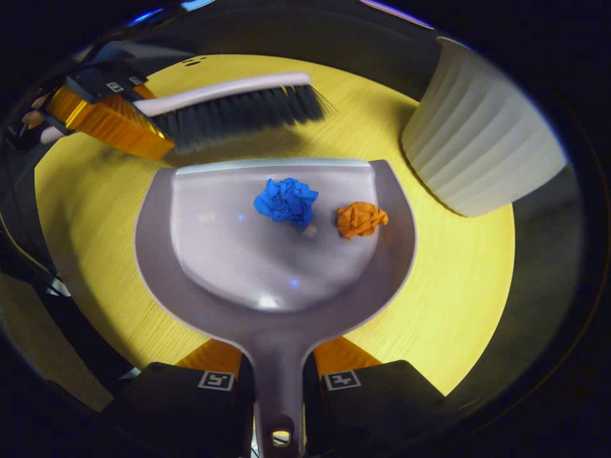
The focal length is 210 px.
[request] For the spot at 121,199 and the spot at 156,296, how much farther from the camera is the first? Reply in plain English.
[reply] 8.1 centimeters.
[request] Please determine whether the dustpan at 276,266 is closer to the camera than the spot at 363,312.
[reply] nope
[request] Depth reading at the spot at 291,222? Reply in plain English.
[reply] Maybe 16.9 centimeters.
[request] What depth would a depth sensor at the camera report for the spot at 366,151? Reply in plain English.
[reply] It's roughly 24.9 centimeters from the lens.
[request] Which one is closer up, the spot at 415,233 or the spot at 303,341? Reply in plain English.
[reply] I'd say the spot at 303,341.
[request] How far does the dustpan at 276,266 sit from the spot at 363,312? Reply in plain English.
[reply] Straight line: 7.8 centimeters.
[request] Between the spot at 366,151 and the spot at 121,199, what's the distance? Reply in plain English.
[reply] Just about 33.1 centimeters.
